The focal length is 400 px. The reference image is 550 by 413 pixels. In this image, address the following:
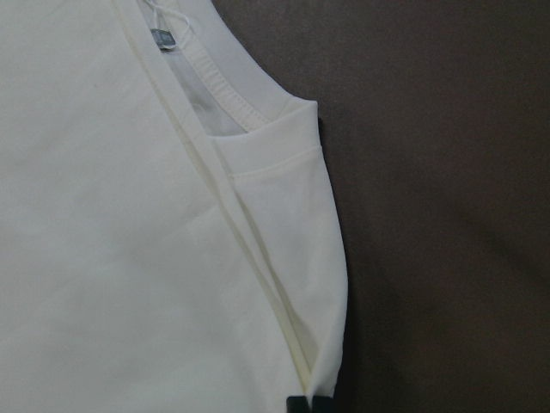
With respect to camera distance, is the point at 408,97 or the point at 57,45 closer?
the point at 408,97

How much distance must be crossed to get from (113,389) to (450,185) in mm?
185

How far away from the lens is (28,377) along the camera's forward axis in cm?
20.6

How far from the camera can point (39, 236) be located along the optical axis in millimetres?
223

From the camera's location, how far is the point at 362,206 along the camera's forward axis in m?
0.182

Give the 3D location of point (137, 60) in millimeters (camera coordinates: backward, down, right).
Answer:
(-226, -82, -79)

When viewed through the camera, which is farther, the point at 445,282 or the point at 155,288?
the point at 155,288

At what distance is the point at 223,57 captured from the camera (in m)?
0.216

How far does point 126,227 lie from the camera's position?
20.9cm

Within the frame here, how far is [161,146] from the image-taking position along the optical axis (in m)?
0.214

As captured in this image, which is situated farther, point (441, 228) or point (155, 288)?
point (155, 288)

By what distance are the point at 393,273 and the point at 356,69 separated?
10.0cm

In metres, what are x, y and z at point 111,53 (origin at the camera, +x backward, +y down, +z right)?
(-0.233, -0.089, -0.097)

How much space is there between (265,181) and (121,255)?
85mm

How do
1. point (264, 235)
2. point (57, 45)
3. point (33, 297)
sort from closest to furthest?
point (264, 235), point (33, 297), point (57, 45)

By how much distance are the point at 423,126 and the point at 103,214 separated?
169 millimetres

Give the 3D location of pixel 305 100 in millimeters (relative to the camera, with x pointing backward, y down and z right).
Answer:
(-199, -53, 15)

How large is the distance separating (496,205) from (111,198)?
0.189 m

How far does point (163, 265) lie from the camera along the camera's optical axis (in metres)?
0.199

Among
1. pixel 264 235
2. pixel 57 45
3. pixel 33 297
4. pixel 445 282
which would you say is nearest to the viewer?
pixel 445 282

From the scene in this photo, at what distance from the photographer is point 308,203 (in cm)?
18.7

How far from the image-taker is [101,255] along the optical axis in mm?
210
